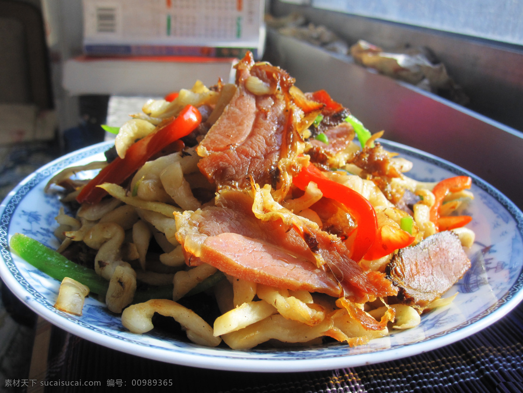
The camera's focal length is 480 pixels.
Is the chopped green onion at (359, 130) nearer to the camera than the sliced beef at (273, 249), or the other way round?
sliced beef
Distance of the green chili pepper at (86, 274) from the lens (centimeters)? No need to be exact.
19
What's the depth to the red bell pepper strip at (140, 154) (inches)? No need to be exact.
8
